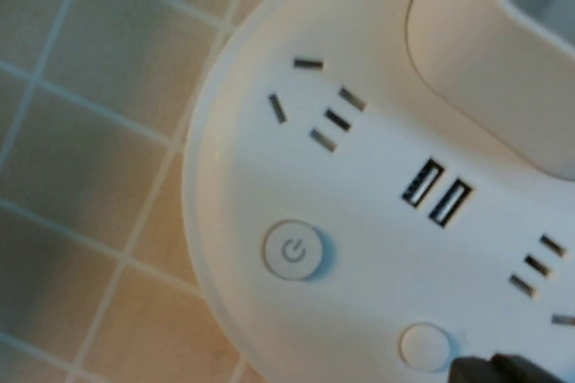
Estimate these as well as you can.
[request] Does the power button at pixel x=292, y=242 measure less than 30 mm from side to side? Yes or no?
[reply] Yes.
